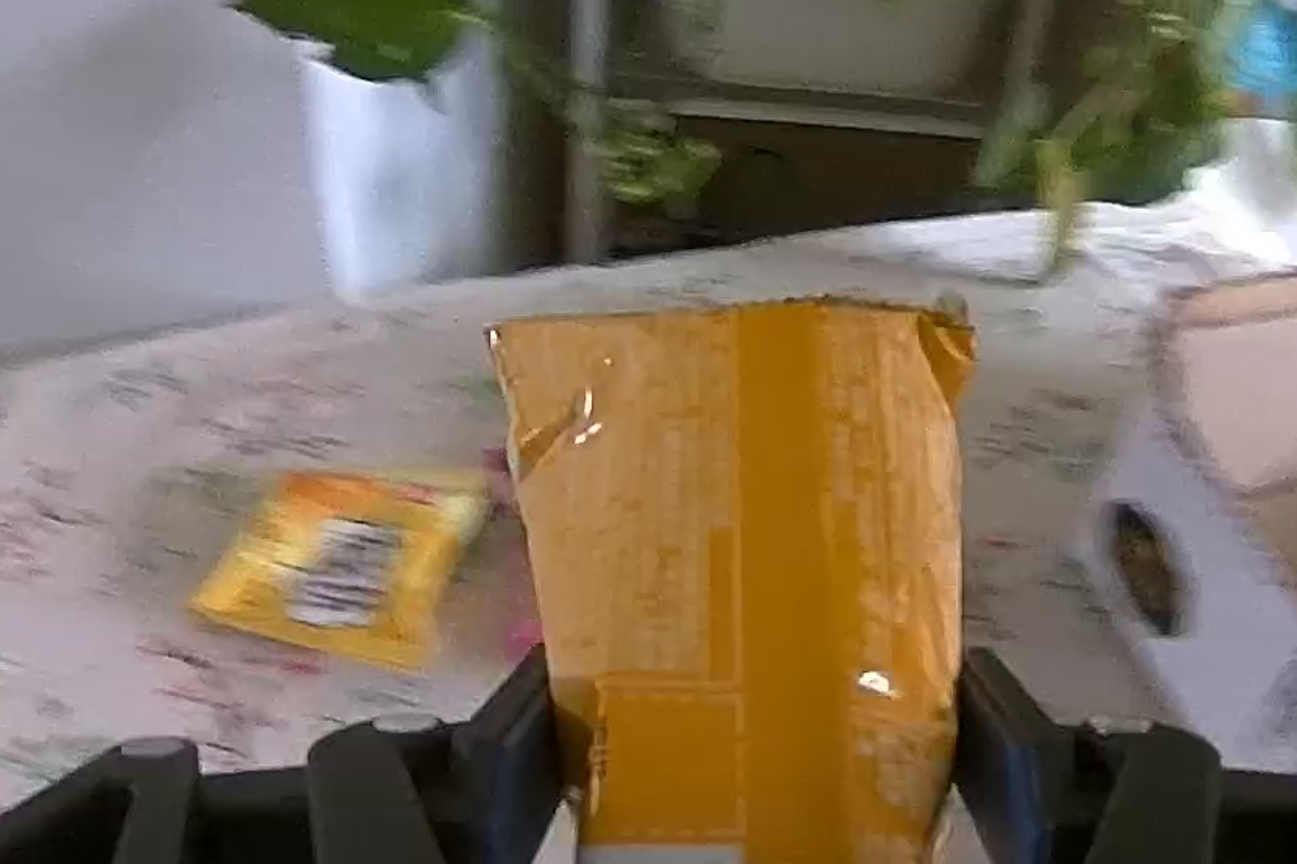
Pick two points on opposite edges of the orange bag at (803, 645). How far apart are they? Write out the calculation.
Real span ≈ 4.3 cm
Endpoints: (544, 650), (960, 643)
Span in the image = √((960 - 544)² + (650 - 643)²) = 416 px
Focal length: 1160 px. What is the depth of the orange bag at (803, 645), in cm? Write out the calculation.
Distance = focal length × real span / span in the image = 1160 × 4.3 / 416 = 12.0 cm
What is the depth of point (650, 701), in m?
0.111
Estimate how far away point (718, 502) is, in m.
0.123
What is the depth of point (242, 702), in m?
0.263
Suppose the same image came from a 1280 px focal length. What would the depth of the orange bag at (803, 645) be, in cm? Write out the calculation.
Distance = focal length × real span / span in the image = 1280 × 4.3 / 416 = 13.2 cm
